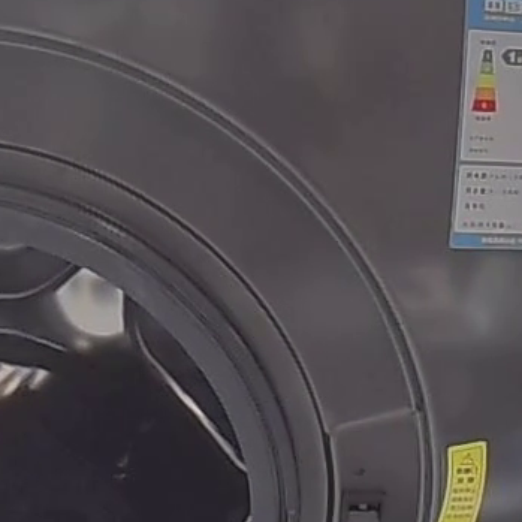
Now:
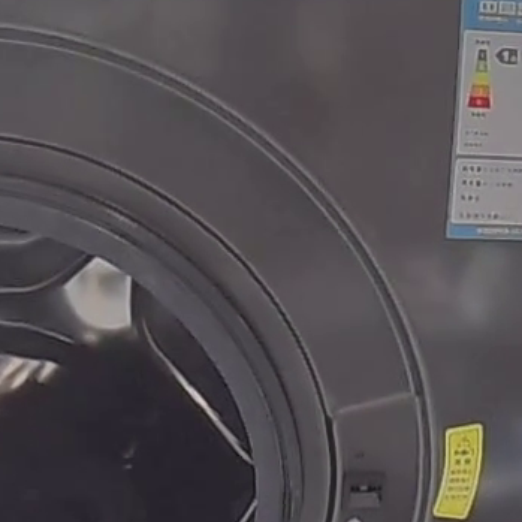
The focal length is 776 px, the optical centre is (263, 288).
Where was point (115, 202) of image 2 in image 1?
[104, 210]
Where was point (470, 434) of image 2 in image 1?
[474, 452]
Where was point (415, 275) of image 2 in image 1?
[418, 284]
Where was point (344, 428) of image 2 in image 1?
[342, 444]
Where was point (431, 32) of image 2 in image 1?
[434, 31]
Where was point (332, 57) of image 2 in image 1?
[331, 57]
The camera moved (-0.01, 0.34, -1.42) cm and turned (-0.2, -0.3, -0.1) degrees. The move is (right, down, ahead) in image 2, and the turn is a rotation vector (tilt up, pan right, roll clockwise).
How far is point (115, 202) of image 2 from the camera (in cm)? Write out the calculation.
Same point in image 1: (104, 210)
Lens distortion: small
Corrected for the turn = (104, 210) rotated by (0.2, 0.3, 0.1) degrees = (108, 207)
Parallax in x = 108 − 115 = -7 px, too small to triangulate
Depth by eye ≈ 34.8 cm
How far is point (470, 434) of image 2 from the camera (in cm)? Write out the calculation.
Same point in image 1: (474, 452)
Lens distortion: too large to triangulate
Depth by eye ≈ 37.4 cm
